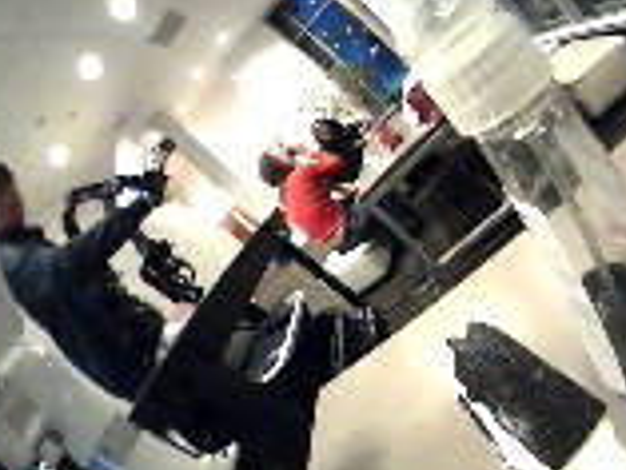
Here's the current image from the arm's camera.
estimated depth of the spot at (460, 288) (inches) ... 12.0
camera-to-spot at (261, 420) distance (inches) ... 23.1
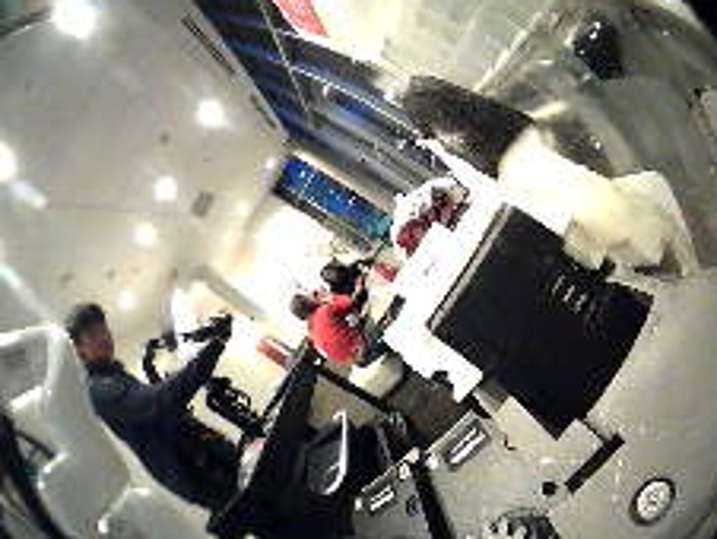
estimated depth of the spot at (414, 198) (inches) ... 53.7
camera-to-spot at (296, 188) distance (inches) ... 280.7
